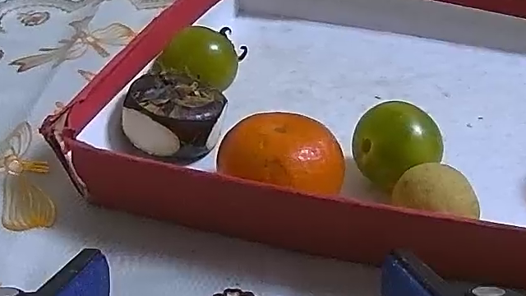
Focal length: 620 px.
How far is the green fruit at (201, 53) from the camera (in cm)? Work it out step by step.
Actual size ≈ 3.3 cm
Edges: (168, 42), (237, 66)
Size in the image = sqrt((237 - 168)^2 + (66 - 42)^2) = 73 px
Distance = focal length * actual size / size in the image = 620 * 3.3 / 73 = 28.0 cm
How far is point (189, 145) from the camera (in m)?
0.24
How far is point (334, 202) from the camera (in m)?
0.18
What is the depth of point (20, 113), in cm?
28.2
